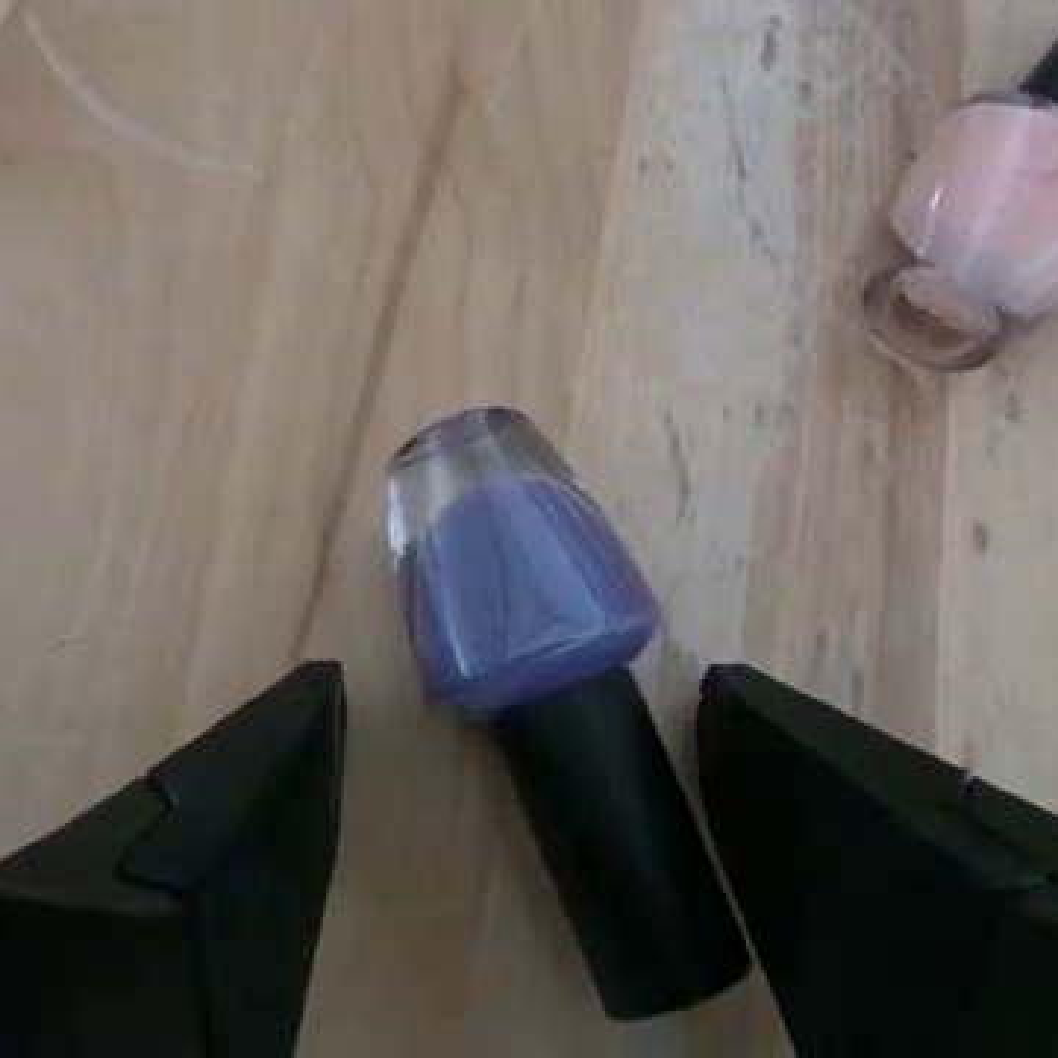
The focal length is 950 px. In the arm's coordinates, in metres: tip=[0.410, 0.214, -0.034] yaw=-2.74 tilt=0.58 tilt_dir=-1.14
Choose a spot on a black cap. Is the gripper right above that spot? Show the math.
Black cap: pixel (621, 856)
Going straight down, the gripper lands at: (514, 694)
Offset right in the image ≈ 0.010 m
Offset up in the image ≈ -0.016 m
Image right, in the arm's axes = (cos(yaw), sin(yaw)) = (cos(-2.74), sin(-2.74)) = (-0.920, -0.391)
Image up, in the arm's axes = (-sin(yaw), cos(yaw)) = (0.391, -0.920)
Move = offset right * image right + offset up * image up = 0.010 * (-0.920, -0.391) + (-0.016) * (0.391, -0.920) = (-0.015, 0.011) m
Goal = tip + move = (0.410, 0.214) + (-0.015, 0.011) = (0.395, 0.225) m
Distance to move = sqrt((-0.015)^2 + 0.011^2) = 0.019 m
Lined up (within 0.02 m)? 0.019 < 0.02, so yes
